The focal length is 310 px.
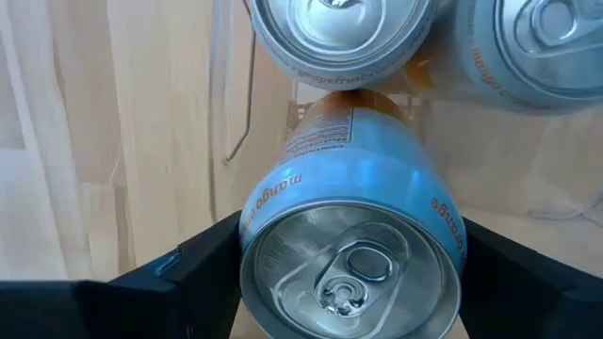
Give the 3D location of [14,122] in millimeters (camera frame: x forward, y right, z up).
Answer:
(256, -245, 42)

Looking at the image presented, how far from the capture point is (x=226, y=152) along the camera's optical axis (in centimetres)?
23.8

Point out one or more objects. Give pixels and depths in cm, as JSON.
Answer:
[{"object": "blue-and-orange can", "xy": [353, 234], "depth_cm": 7.4}]

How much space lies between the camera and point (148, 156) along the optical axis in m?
0.25

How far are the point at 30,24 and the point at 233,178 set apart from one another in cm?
19.4

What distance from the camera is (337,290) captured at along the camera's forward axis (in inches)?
3.08

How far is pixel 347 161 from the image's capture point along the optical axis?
77 mm

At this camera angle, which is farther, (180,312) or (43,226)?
(43,226)

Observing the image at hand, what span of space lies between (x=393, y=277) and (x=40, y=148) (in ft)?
1.03

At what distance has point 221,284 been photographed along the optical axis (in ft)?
0.26

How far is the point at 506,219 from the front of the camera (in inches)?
8.72

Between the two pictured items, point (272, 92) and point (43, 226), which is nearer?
point (272, 92)

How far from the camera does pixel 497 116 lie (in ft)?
0.67

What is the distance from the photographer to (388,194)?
7.1cm

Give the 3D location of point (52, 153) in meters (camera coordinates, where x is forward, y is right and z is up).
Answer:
(0.259, -0.216, 0.017)

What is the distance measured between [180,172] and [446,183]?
206 millimetres

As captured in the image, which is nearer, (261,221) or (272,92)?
(261,221)
